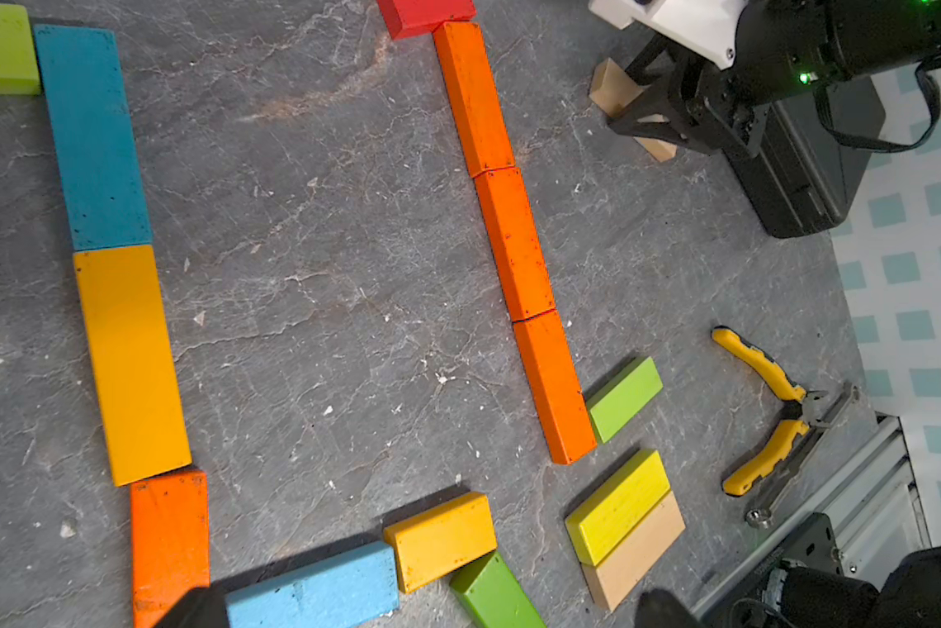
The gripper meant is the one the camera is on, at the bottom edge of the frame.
Input: Determine the axial distance between the fingertips and the red block at 423,0.
Output: Close to 31.3 cm.
Input: Does the long green block at 631,389 lie on the left-hand or right-hand side of the gripper?
Output: I'd say right.
Input: left/right distance from the fingertips to the yellow block at 120,286
Output: For the yellow block at 120,286: 12.7 cm left.
